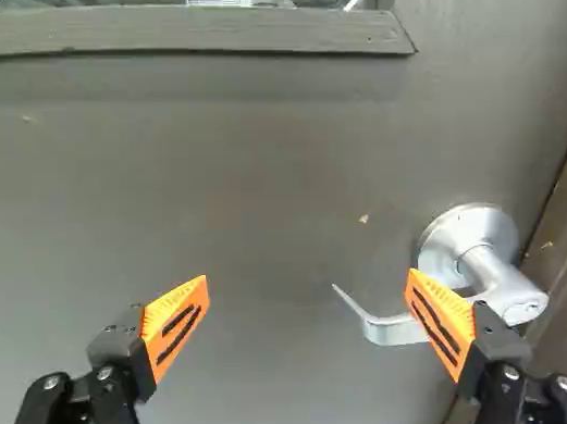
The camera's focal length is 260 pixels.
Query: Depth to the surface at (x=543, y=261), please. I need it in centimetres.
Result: The surface at (x=543, y=261) sits about 20 centimetres away.
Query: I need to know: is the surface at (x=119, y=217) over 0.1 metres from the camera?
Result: Yes
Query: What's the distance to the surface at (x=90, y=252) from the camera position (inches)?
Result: Maybe 8 inches.
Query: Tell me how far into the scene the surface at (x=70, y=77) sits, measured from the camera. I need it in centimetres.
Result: Close to 16 centimetres.
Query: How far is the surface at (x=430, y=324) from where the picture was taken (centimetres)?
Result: About 14 centimetres from the camera.
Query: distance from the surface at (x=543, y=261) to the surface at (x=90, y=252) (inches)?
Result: About 14 inches.
